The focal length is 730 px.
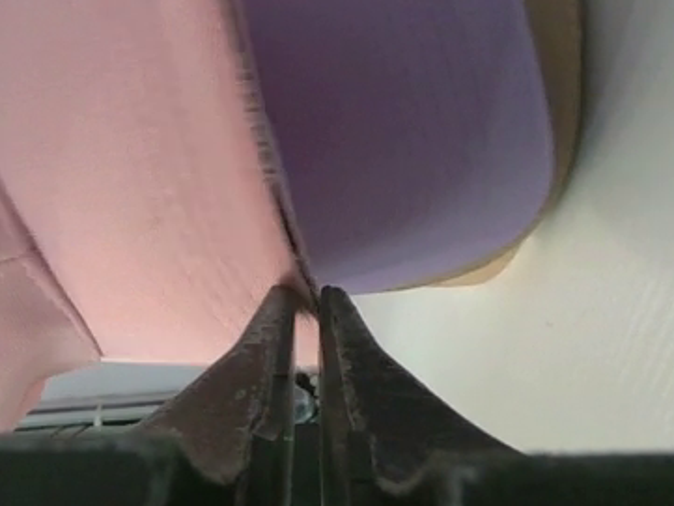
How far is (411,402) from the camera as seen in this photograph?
90 millimetres

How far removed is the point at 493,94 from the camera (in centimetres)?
18.6

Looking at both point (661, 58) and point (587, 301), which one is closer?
point (661, 58)

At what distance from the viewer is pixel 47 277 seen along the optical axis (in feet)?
0.615

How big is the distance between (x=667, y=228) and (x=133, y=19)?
139 millimetres

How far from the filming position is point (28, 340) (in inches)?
7.74

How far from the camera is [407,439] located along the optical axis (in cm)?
7.7

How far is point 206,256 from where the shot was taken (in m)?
0.164

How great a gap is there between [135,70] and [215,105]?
0.068 ft

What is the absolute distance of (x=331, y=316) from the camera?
0.401 ft

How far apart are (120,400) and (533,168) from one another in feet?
2.572

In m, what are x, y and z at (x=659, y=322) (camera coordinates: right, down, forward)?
(0.084, 0.018, 0.193)

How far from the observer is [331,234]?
19.9 cm

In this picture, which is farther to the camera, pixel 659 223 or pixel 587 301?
pixel 587 301

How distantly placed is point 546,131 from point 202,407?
140 mm

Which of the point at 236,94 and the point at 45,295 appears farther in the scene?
the point at 45,295

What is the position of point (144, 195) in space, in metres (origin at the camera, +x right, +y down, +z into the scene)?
(-0.043, -0.013, 0.163)

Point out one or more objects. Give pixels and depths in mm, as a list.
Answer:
- purple brim (365, 12): 176 mm
- tan brim (555, 12): 217 mm
